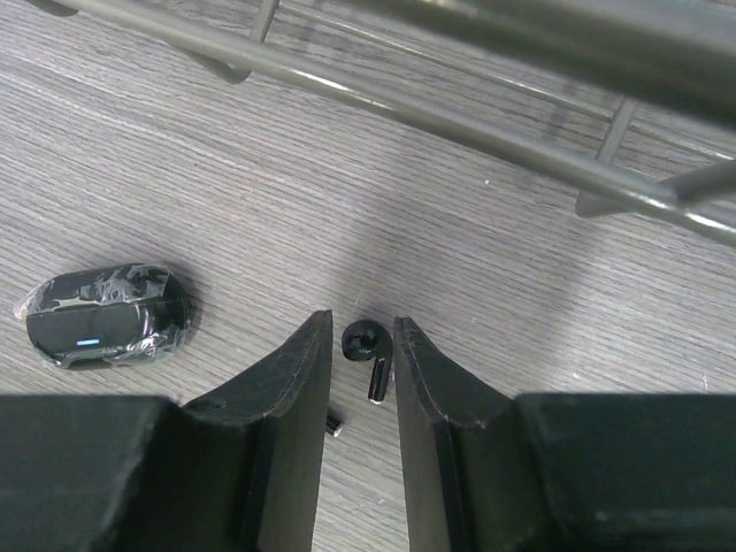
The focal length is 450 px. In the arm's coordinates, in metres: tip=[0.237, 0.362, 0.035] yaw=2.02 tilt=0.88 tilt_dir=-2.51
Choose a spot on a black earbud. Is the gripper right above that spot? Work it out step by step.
Black earbud: pixel (366, 339)
Where the gripper would land: (367, 326)
Offset right in the image: about 0.000 m
Offset up in the image: about -0.004 m
Image right, in the arm's axes = (cos(yaw), sin(yaw)) = (cos(2.02), sin(2.02)) = (-0.434, 0.901)
Image up, in the arm's axes = (-sin(yaw), cos(yaw)) = (-0.901, -0.434)
Move = offset right * image right + offset up * image up = 0.000 * (-0.434, 0.901) + (-0.004) * (-0.901, -0.434) = (0.004, 0.002) m
Target = tip + move = (0.237, 0.362) + (0.004, 0.002) = (0.241, 0.364) m
Length of the move = sqrt(0.004^2 + 0.002^2) = 0.004 m
Lined up (within 0.02 m)? 0.004 < 0.02, so yes
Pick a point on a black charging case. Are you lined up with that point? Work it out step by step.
Black charging case: pixel (127, 313)
Where the gripper would land: (367, 326)
Offset right in the image: about -0.084 m
Offset up in the image: about 0.004 m
Image right, in the arm's axes = (cos(yaw), sin(yaw)) = (cos(2.02), sin(2.02)) = (-0.434, 0.901)
Image up, in the arm's axes = (-sin(yaw), cos(yaw)) = (-0.901, -0.434)
Move = offset right * image right + offset up * image up = -0.084 * (-0.434, 0.901) + 0.004 * (-0.901, -0.434) = (0.033, -0.077) m
Target = tip + move = (0.237, 0.362) + (0.033, -0.077) = (0.270, 0.285) m
Length of the move = sqrt(0.033^2 + (-0.077)^2) = 0.084 m
Lined up (within 0.02 m)? 0.084 >= 0.02, so no
